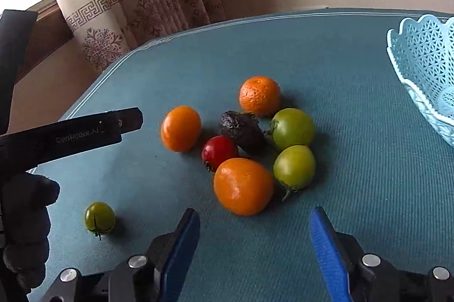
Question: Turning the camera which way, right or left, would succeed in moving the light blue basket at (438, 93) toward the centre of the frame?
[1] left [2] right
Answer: [2] right

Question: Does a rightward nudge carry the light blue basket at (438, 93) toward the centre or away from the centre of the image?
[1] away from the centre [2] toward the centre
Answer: [1] away from the centre

